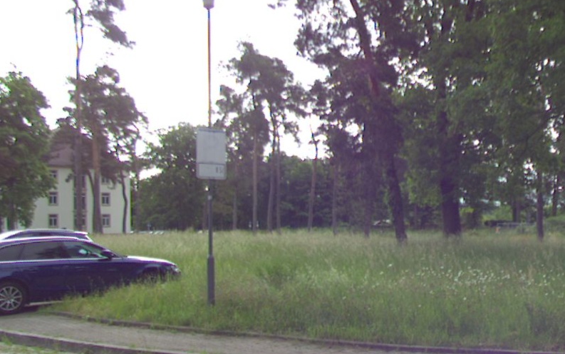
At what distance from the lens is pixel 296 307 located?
10335 millimetres

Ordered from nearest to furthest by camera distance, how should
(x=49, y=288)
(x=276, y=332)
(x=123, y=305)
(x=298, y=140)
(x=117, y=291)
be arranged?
1. (x=276, y=332)
2. (x=123, y=305)
3. (x=117, y=291)
4. (x=49, y=288)
5. (x=298, y=140)

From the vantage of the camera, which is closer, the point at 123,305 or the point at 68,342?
the point at 68,342

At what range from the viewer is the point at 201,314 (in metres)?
10.9

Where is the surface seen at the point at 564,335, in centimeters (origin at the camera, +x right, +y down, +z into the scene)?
(341, 185, 816)

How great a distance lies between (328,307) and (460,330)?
1973mm

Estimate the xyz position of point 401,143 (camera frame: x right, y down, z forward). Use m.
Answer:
(6.00, -1.62, 35.30)

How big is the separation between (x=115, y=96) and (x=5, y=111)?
15.3 metres

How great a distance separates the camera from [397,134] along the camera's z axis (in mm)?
35451

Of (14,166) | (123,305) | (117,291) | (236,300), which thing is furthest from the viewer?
(14,166)

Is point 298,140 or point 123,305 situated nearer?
point 123,305

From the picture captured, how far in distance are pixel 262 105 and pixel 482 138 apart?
3465 centimetres

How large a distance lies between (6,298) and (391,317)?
8235 mm

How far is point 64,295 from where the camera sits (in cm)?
1476

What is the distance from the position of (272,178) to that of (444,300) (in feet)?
225

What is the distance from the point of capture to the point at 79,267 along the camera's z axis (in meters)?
15.0

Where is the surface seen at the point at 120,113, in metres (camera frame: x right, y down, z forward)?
(-16.22, -6.22, 76.29)

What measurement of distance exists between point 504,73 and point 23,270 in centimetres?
1299

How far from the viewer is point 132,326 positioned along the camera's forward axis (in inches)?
446

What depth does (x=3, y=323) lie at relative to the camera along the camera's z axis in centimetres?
1282

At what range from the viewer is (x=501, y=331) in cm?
837

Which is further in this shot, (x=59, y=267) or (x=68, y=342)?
(x=59, y=267)

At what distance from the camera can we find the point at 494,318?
359 inches
